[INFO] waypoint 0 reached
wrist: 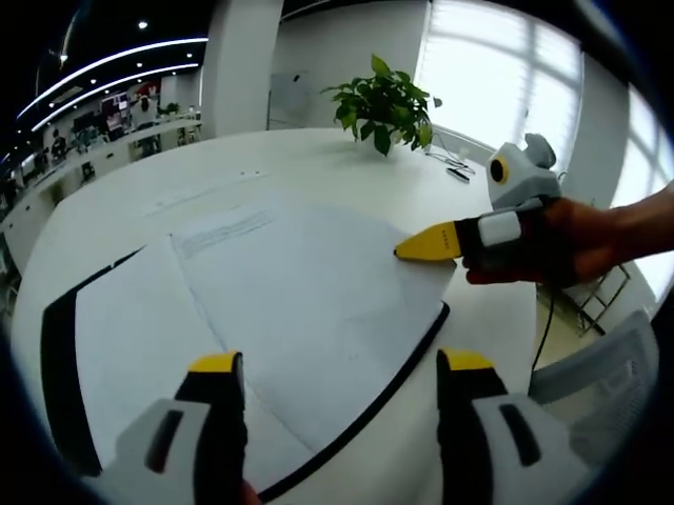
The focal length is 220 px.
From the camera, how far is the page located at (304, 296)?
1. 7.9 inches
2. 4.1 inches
1
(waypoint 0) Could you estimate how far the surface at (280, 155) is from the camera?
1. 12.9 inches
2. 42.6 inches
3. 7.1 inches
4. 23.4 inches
4
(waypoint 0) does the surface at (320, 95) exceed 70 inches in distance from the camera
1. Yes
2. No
1
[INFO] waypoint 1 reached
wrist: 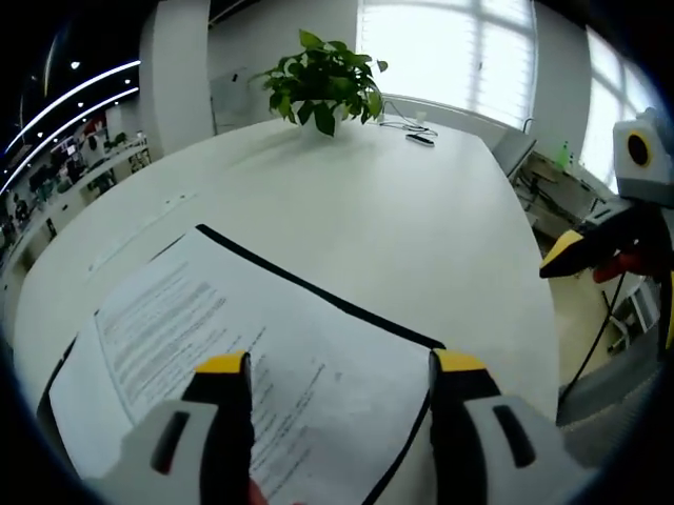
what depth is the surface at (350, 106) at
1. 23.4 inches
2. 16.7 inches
1
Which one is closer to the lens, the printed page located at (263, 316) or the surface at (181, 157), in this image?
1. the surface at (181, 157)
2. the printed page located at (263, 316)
2
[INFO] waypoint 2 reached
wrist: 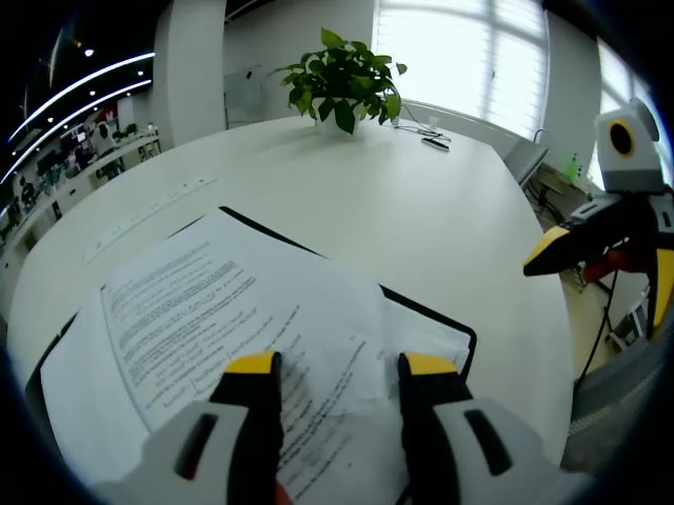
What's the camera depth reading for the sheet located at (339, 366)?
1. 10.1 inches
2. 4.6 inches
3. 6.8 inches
2
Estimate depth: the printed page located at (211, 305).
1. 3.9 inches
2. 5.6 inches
2
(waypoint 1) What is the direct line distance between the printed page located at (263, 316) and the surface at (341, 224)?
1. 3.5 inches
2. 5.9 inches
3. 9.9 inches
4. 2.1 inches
2
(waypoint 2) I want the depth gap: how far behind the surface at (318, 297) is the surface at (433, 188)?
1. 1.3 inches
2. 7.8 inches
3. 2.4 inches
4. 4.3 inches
2
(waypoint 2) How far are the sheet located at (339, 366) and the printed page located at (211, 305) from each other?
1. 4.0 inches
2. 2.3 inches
1
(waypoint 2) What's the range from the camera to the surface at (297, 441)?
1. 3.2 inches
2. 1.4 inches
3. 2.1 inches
1
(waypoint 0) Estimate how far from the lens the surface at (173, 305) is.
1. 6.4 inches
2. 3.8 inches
1
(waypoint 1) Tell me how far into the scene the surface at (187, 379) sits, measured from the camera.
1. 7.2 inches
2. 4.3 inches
2
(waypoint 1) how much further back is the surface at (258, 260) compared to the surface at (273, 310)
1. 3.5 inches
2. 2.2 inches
2
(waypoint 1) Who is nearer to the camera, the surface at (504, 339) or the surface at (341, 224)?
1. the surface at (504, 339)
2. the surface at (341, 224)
1
